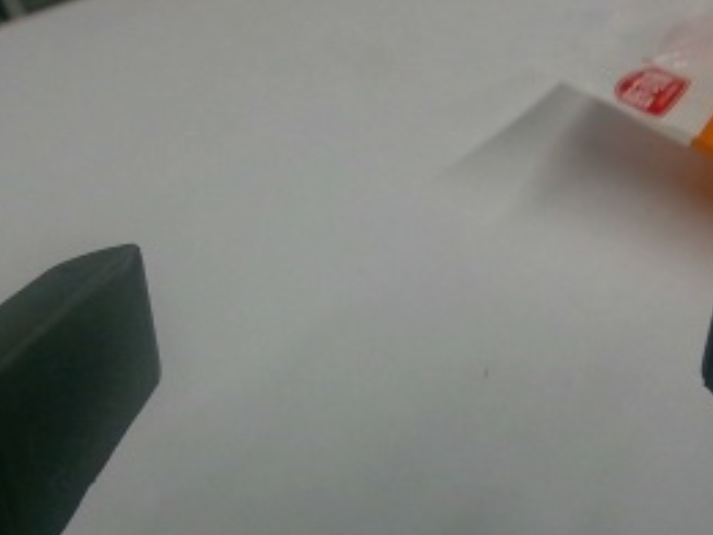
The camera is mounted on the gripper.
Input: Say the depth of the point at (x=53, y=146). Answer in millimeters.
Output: 276
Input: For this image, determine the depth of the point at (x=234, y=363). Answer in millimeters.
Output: 184
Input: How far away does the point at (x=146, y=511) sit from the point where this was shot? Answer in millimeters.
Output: 155
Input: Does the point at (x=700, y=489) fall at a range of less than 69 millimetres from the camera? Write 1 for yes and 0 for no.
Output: 0
